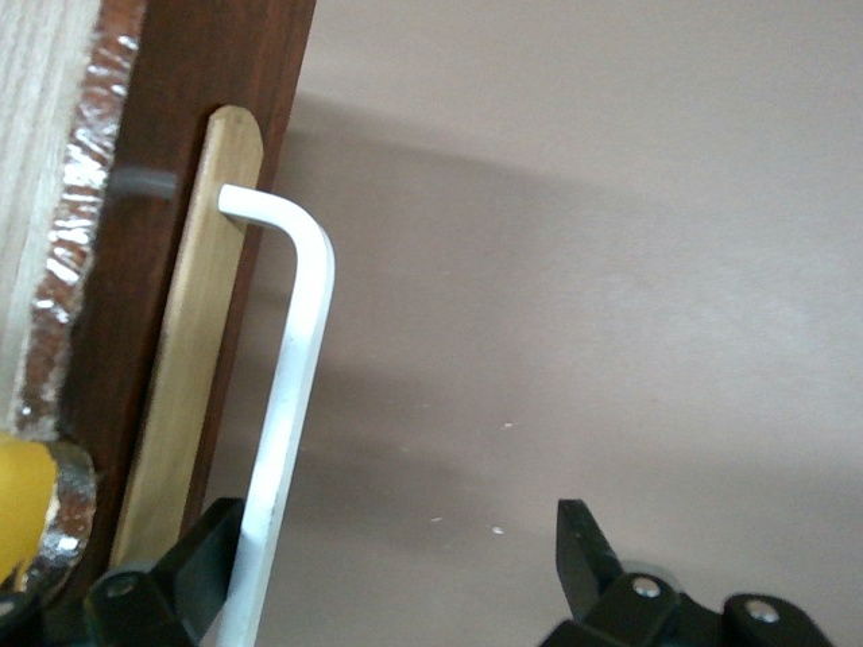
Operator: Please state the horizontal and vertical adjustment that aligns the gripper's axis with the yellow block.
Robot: 0.07 m to the left; 0.04 m up
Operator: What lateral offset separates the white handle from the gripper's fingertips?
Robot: 0.03 m to the left
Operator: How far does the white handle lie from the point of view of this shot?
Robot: 0.13 m
